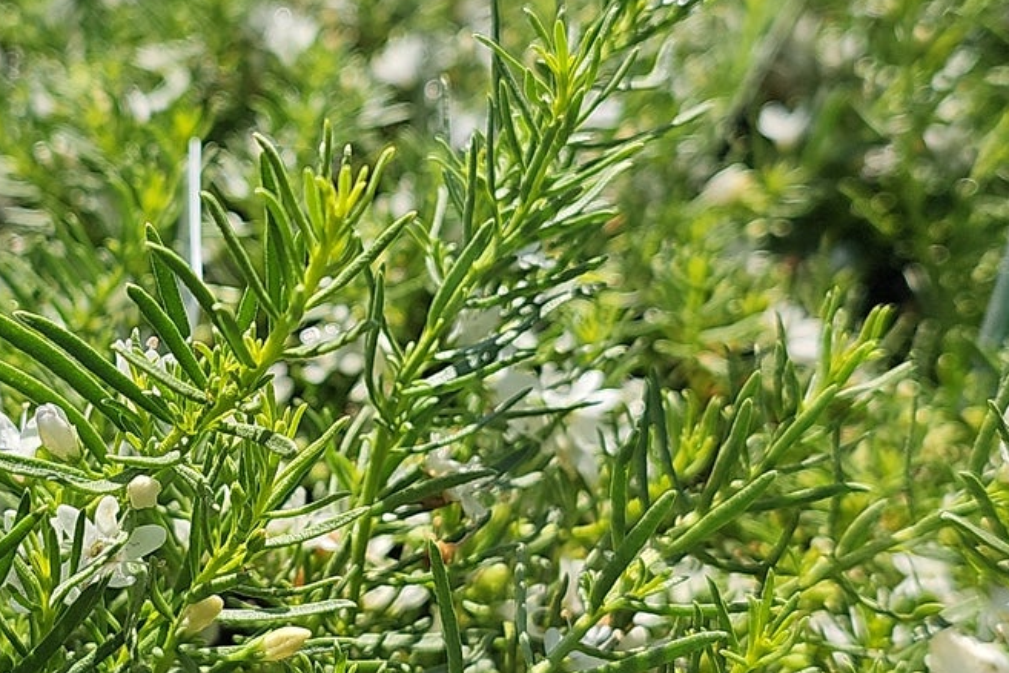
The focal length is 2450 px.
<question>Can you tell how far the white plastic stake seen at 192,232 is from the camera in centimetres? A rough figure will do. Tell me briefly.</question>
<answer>58 cm, roughly.</answer>
